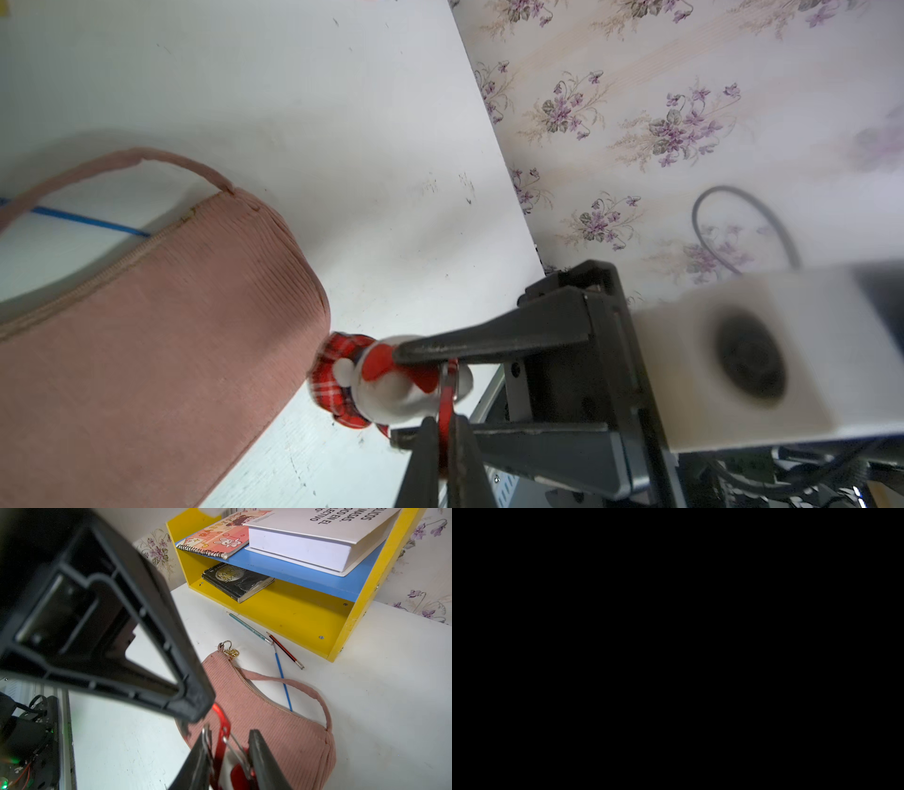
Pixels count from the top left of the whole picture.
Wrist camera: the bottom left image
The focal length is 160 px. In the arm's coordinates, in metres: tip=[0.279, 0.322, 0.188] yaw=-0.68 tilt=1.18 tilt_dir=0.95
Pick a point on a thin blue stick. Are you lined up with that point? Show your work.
Thin blue stick: pixel (288, 697)
Where the gripper would land if lowered straight down: (228, 738)
Gap right in the picture ≈ 0.081 m
Gap up in the picture ≈ 0.100 m
Picture right, in the arm's axes = (cos(yaw), sin(yaw)) = (cos(-0.68), sin(-0.68)) = (0.778, -0.629)
Picture up, in the arm's axes = (-sin(yaw), cos(yaw)) = (0.629, 0.778)
Move = gap right × picture right + gap up × picture up = 0.081 × (0.778, -0.629) + 0.100 × (0.629, 0.778) = (0.126, 0.027) m
Goal = tip + move = (0.279, 0.322) + (0.126, 0.027) = (0.405, 0.349) m
Length of the move = √(0.126² + 0.027²) = 0.129 m
Lined up (within 0.02 m)? 0.129 ≥ 0.02, so no
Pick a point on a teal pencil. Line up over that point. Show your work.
Teal pencil: pixel (249, 627)
Where the gripper would land if lowered straight down: (228, 738)
Gap right in the picture ≈ 0.026 m
Gap up in the picture ≈ 0.280 m
Picture right, in the arm's axes = (cos(yaw), sin(yaw)) = (cos(-0.68), sin(-0.68)) = (0.778, -0.629)
Picture up, in the arm's axes = (-sin(yaw), cos(yaw)) = (0.629, 0.778)
Move = gap right × picture right + gap up × picture up = 0.026 × (0.778, -0.629) + 0.280 × (0.629, 0.778) = (0.196, 0.201) m
Goal = tip + move = (0.279, 0.322) + (0.196, 0.201) = (0.475, 0.523) m
Length of the move = √(0.196² + 0.201²) = 0.281 m
Lined up already (within 0.02 m)? 0.281 ≥ 0.02, so no
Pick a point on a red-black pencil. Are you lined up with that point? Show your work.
Red-black pencil: pixel (285, 650)
Where the gripper would land if lowered straight down: (228, 738)
Gap right in the picture ≈ 0.097 m
Gap up in the picture ≈ 0.198 m
Picture right, in the arm's axes = (cos(yaw), sin(yaw)) = (cos(-0.68), sin(-0.68)) = (0.778, -0.629)
Picture up, in the arm's axes = (-sin(yaw), cos(yaw)) = (0.629, 0.778)
Move = gap right × picture right + gap up × picture up = 0.097 × (0.778, -0.629) + 0.198 × (0.629, 0.778) = (0.200, 0.093) m
Goal = tip + move = (0.279, 0.322) + (0.200, 0.093) = (0.479, 0.415) m
Length of the move = √(0.200² + 0.093²) = 0.221 m
Lined up (within 0.02 m)? 0.221 ≥ 0.02, so no
